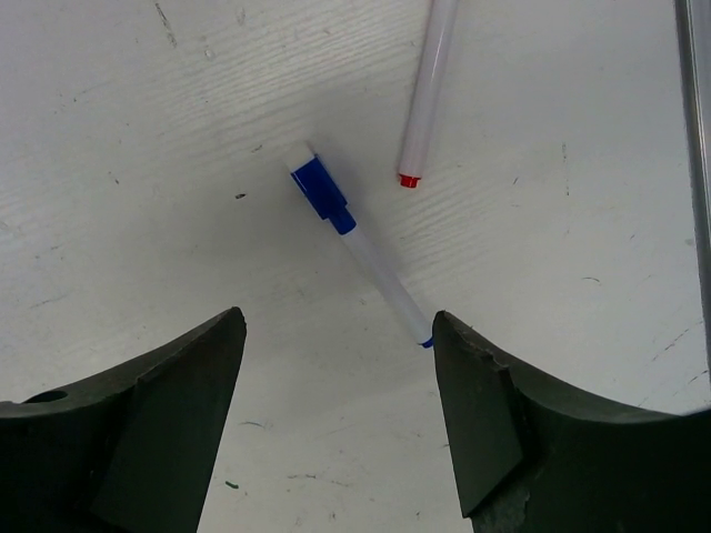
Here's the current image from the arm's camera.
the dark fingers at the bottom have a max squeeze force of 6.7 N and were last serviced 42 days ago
(1) Let me know the depth of the thin white pen barrel at (383, 283). [millimeters]
Solution: 206 millimetres.
(2) Estimate how far the spot at pixel (608, 67) lies from the spot at pixel (317, 365) in the physical scene. [millimeters]
Solution: 186 millimetres.
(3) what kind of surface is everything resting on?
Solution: a scuffed white surface
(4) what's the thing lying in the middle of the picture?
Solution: a white marker with a blue cap
(5) Find the real distance, not the image one, between the spot at pixel (190, 207) and the thin white pen barrel at (383, 283). [millimeters]
Solution: 93 millimetres.
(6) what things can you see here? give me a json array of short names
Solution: ["white marker with a blue cap", "white marker with a red end", "two dark gripper fingers", "scuffed white surface", "metallic strip"]
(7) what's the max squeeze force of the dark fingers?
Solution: 6.7 N
(8) quick check: the spot at pixel (676, 281) or the spot at pixel (608, 67) closer to cam?
Solution: The spot at pixel (608, 67).
